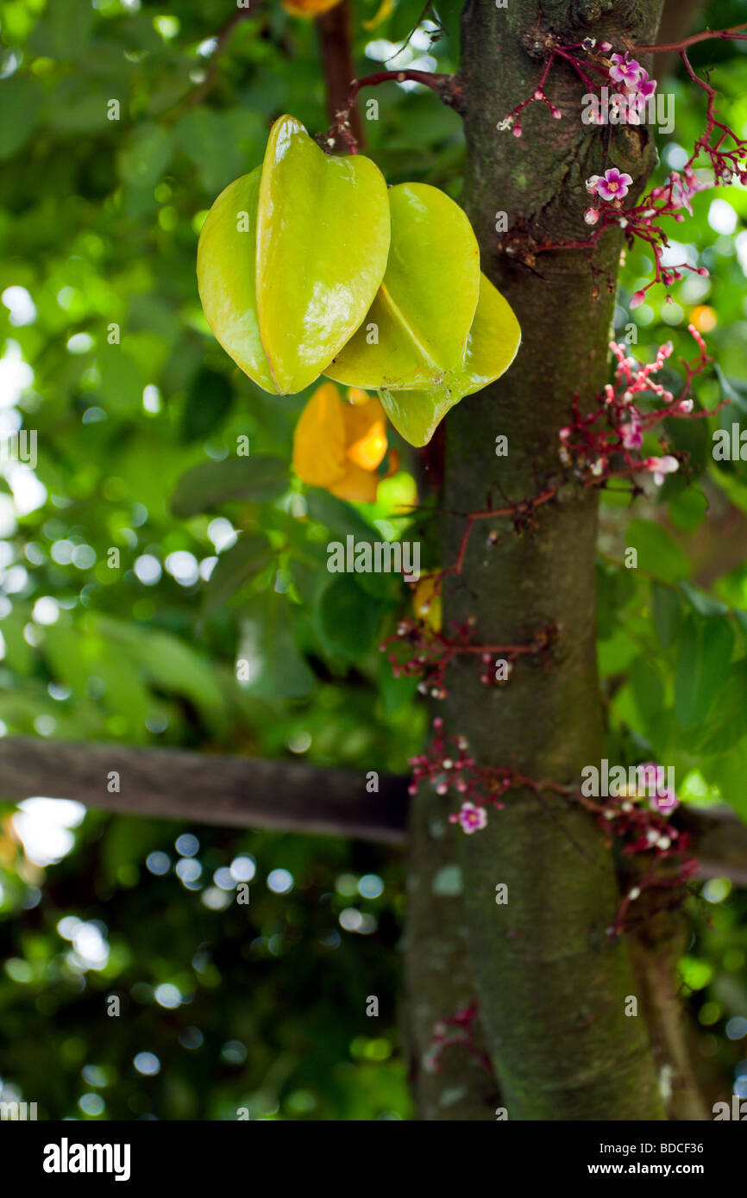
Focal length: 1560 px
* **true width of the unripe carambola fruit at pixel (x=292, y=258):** 62 mm
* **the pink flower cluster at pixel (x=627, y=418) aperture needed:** 42 mm
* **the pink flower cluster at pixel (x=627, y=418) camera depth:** 651 mm
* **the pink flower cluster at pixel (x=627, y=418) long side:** 75 mm
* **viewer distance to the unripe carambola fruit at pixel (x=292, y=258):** 528 mm
